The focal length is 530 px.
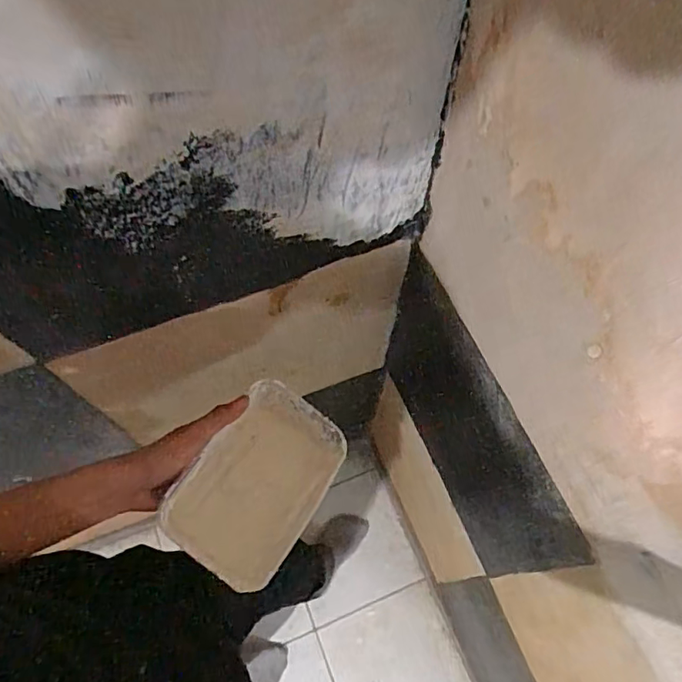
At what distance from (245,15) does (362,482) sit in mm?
1168

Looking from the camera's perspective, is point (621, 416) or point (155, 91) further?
point (621, 416)

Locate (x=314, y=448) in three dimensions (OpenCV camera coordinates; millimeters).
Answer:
(-27, 108, 532)

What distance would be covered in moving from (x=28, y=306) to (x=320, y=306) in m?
0.337

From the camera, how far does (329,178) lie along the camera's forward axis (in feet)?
1.628

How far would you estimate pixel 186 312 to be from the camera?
1.903ft

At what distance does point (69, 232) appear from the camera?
429mm

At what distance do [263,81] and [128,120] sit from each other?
3.95 inches

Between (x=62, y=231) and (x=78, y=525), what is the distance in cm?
24.7

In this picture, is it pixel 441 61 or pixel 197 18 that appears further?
pixel 441 61

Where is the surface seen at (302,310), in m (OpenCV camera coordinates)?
(-0.050, -0.040, 0.689)

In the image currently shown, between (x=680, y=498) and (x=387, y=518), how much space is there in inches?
40.60

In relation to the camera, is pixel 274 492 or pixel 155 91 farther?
pixel 274 492

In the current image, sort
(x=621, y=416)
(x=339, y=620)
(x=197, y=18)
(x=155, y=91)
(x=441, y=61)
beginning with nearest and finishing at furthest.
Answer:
(x=197, y=18)
(x=155, y=91)
(x=621, y=416)
(x=441, y=61)
(x=339, y=620)

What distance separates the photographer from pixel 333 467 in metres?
0.526

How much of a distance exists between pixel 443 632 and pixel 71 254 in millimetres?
1182

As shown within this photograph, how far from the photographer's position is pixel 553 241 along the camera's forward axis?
400 mm

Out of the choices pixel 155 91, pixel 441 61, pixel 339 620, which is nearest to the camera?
pixel 155 91

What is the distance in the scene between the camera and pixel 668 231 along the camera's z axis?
0.983ft

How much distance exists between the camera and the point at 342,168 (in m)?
0.494

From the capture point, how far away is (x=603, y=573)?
1.639ft

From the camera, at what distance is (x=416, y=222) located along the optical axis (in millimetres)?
612

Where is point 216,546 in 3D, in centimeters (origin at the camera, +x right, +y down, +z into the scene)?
(-11.3, 18.6, 48.0)
